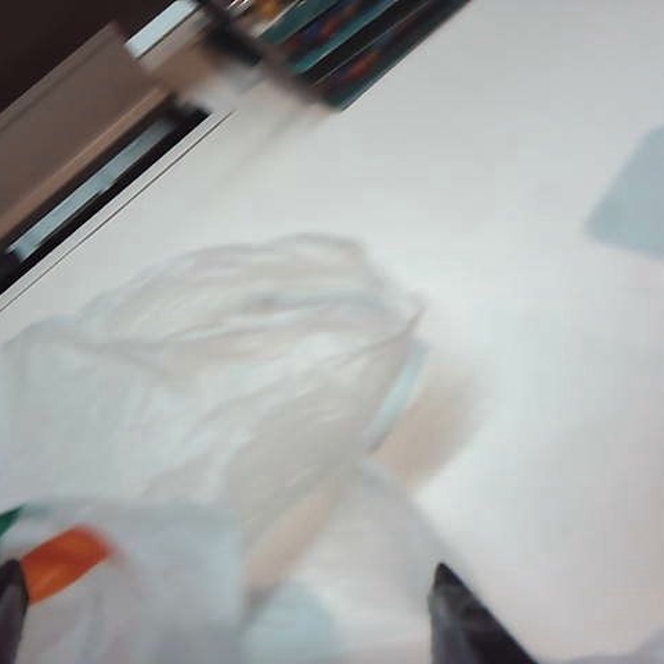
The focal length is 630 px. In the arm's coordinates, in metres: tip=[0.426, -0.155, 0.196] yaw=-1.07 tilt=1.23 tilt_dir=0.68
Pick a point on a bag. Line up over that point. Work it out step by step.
Bag: pixel (233, 375)
Going straight down, the gripper lands: below the picture
Offset right in the picture ≈ -0.080 m
Offset up in the picture ≈ 0.139 m
Picture right, in the arm's axes = (cos(yaw), sin(yaw)) = (cos(-1.07), sin(-1.07)) = (0.480, -0.877)
Picture up, in the arm's axes = (-sin(yaw), cos(yaw)) = (0.877, 0.480)
Move = offset right × picture right + offset up × picture up = -0.080 × (0.480, -0.877) + 0.139 × (0.877, 0.480) = (0.084, 0.137) m
New position = tip + move = (0.426, -0.155) + (0.084, 0.137) = (0.510, -0.018) m
Distance to move = √(0.084² + 0.137²) = 0.161 m
Lined up before moving (within 0.02 m)? 0.161 ≥ 0.02, so no
